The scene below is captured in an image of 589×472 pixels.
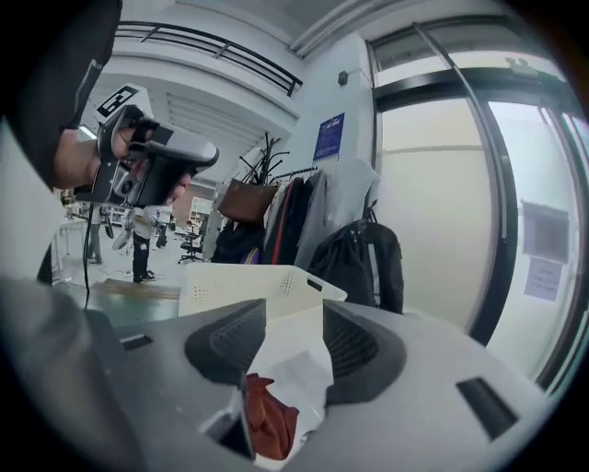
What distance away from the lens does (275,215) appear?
0.86 meters

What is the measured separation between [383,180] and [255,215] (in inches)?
40.70

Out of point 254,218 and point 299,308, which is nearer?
point 299,308

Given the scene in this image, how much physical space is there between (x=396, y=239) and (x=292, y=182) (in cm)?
63.3

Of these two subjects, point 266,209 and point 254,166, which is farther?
point 254,166

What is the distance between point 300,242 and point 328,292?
299 mm

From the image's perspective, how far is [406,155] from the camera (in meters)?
0.83

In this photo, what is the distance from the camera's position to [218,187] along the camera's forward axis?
6.428 feet

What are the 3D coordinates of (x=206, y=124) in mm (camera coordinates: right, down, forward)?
(-1532, -1963, 1841)

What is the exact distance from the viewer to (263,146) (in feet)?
7.25

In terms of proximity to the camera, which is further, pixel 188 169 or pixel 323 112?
pixel 323 112

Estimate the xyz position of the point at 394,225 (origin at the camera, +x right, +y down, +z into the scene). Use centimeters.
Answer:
(73.7, -7.7, 88.7)

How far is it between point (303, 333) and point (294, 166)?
1499mm

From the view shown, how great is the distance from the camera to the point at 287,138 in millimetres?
1677

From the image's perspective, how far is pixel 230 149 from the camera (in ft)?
9.03

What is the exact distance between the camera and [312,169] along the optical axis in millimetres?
951

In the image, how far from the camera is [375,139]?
0.95 m

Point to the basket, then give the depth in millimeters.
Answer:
(248, 280), 415 millimeters

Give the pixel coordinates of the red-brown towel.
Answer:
[266,420]
